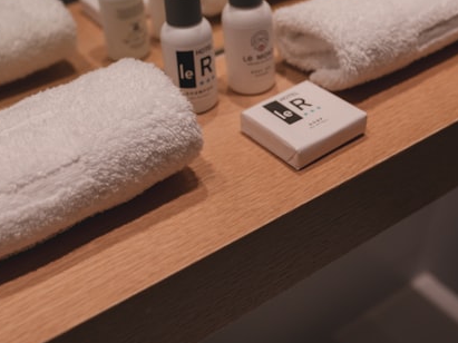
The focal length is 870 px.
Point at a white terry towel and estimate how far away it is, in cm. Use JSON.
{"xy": [22, 173], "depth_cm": 39.2}
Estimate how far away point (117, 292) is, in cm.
38.5
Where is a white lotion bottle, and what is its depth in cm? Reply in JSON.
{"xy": [188, 46], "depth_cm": 46.5}
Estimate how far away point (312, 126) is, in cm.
45.4
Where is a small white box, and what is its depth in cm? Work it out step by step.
Position in the image: (303, 124)
Edge pixels: (240, 126), (366, 120)
Size in the image = √((366 − 240)² + (126 − 120)²) = 126 px
Real size ≈ 6.7 cm
Depth = focal length × real size / size in the image = 870 × 6.7 / 126 = 46.3 cm
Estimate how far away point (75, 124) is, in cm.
41.3
